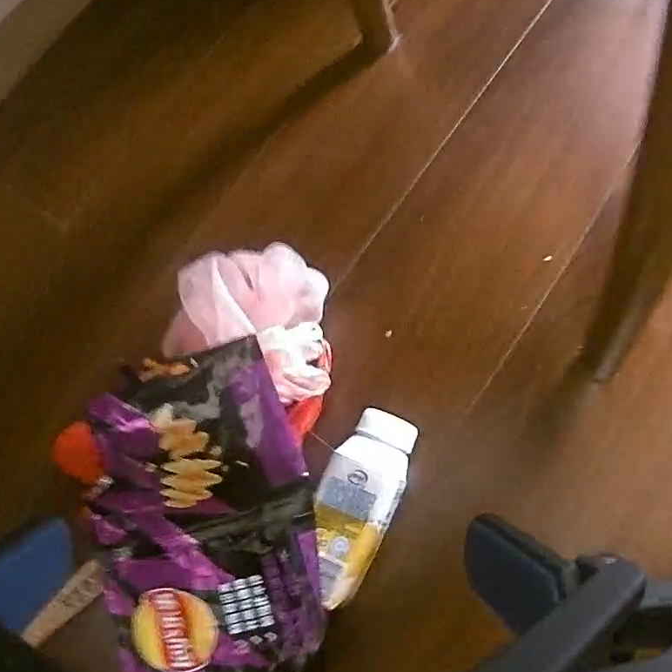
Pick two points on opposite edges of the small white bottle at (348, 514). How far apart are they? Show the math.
Real span ≈ 11.6 cm
Edges: (320, 574), (396, 416)
Apparent span = √((396 - 320)² + (574 - 416)²) = 175 px
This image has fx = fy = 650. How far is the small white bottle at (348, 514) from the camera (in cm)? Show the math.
Distance from the camera = focal length × real span / apparent span = 650 × 11.6 / 175 = 43.1 cm
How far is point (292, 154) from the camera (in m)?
0.544
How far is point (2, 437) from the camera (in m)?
0.580
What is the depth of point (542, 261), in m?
0.448
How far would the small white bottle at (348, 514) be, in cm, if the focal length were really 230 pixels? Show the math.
Distance from the camera = focal length × real span / apparent span = 230 × 11.6 / 175 = 15.2 cm
